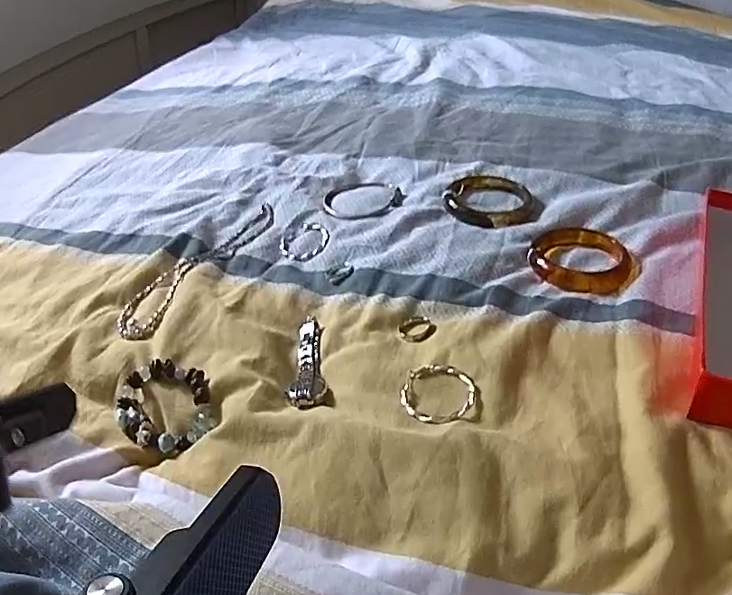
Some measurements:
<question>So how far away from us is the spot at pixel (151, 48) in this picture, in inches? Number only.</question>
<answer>67.9</answer>
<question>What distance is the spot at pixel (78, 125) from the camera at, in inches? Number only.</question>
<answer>32.7</answer>
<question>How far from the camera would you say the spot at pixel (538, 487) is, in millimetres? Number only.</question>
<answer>240</answer>
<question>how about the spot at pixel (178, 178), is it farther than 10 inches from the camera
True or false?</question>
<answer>True</answer>
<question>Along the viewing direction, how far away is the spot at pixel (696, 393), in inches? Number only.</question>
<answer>9.6</answer>
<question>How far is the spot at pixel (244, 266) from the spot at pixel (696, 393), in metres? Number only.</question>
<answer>0.327</answer>
